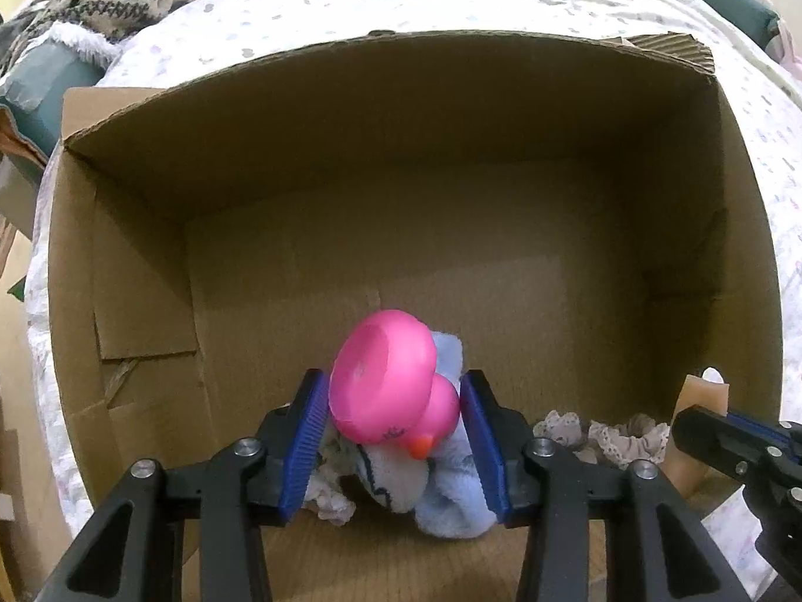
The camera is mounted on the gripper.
### If we cropped this photo down to only its left half, would the part of the cardboard box seen at (560,203) still be in it?
no

### For someone looking through this camera's viewfinder, is the cardboard box seen at (560,203) on their left or right?
right

